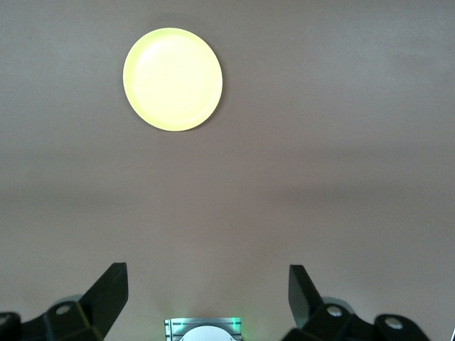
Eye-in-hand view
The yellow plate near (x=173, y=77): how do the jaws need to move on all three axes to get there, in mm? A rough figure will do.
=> 93 millimeters to the left, 196 millimeters up, 386 millimeters forward
